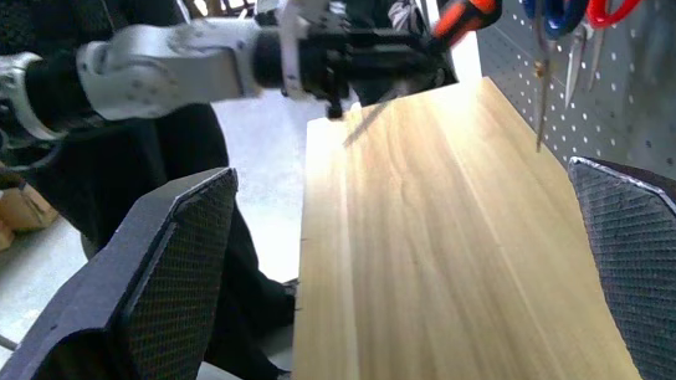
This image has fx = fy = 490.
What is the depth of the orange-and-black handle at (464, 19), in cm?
35.2
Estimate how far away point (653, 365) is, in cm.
7.6
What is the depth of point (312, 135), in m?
0.725
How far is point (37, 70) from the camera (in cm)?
38.5
